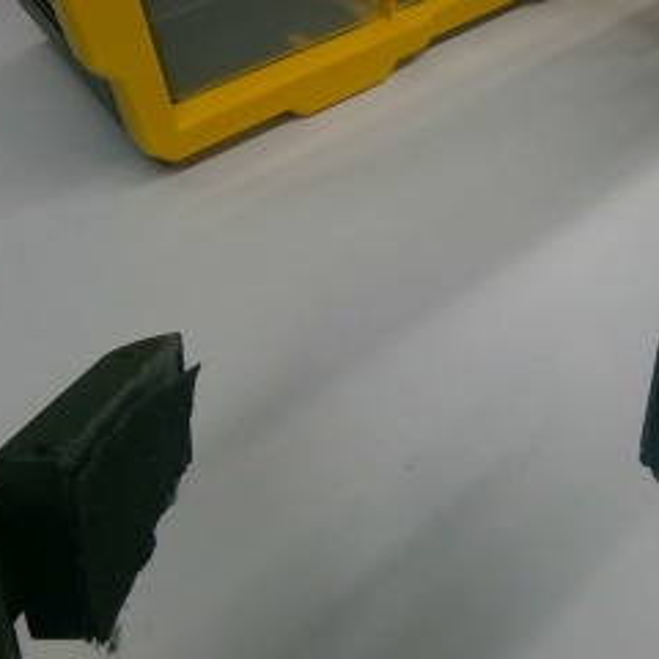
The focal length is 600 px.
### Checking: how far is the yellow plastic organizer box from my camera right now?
about 24.8 cm

